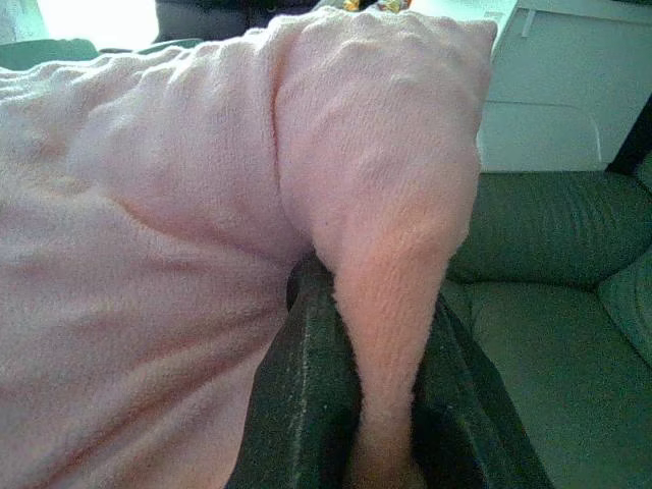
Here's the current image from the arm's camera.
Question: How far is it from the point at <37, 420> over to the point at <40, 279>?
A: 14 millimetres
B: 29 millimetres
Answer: B

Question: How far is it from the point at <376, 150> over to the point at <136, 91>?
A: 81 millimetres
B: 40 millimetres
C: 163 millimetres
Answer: A

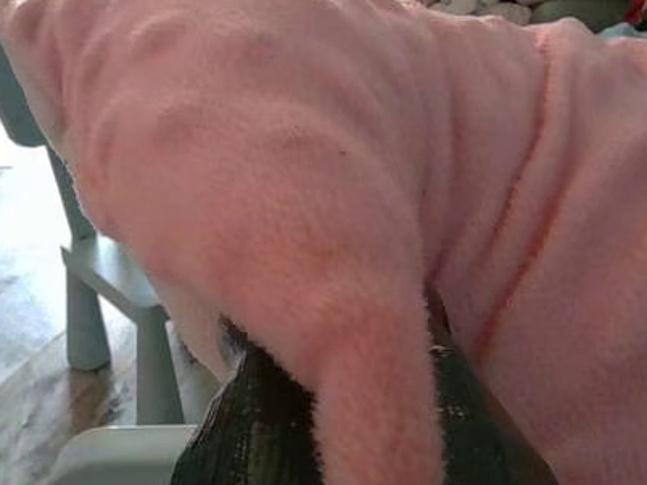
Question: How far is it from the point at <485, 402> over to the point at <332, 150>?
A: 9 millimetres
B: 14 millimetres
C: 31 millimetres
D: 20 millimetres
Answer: C

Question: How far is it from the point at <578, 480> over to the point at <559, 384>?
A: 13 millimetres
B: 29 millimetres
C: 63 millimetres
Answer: A

